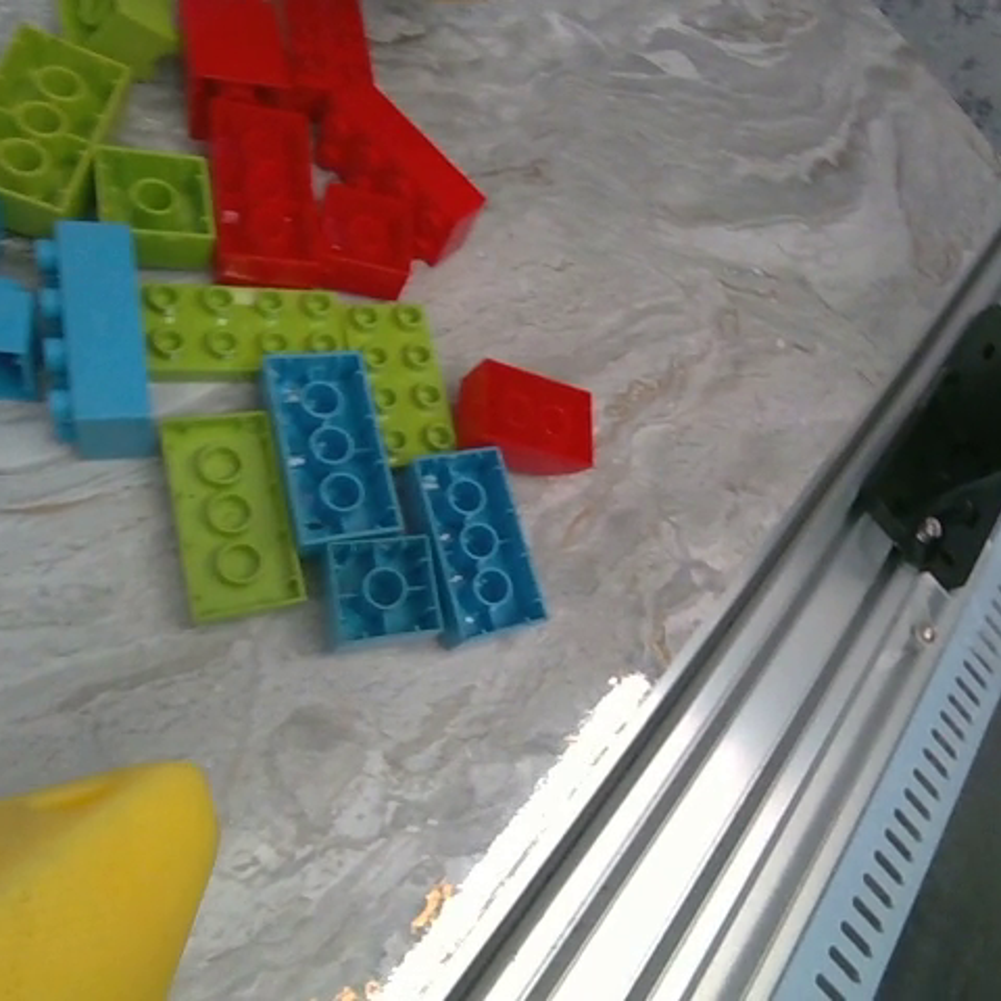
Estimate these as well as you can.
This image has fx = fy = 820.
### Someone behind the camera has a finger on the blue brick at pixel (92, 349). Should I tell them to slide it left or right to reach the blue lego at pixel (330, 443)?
right

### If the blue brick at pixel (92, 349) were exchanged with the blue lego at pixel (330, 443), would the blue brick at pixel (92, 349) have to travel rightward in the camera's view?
yes

